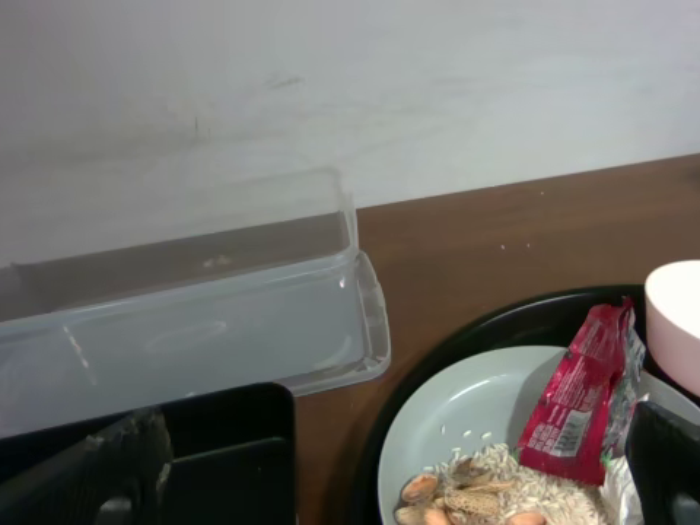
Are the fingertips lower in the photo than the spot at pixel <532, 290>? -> Yes.
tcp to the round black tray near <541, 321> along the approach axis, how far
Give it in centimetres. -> 23.4 cm from the fingertips.
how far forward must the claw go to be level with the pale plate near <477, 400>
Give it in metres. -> Around 0.167 m to go.
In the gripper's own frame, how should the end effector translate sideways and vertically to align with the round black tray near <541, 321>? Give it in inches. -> To center the round black tray near <541, 321> on the tool axis, the gripper moves 4.2 in to the right and 5.0 in down.
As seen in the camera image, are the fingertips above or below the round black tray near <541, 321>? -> The fingertips appear below the round black tray near <541, 321> in the camera image.
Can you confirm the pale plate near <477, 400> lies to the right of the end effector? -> Yes.
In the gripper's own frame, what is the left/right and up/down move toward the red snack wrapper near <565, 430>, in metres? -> The gripper should go 0.090 m to the right and 0.125 m down.
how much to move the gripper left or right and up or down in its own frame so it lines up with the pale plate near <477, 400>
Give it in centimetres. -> The sideways and vertical offset from the gripper's axis to the pale plate near <477, 400> is 4.9 cm to the right and 14.3 cm down.
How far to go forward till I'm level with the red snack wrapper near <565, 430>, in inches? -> Looks like 4.8 in.
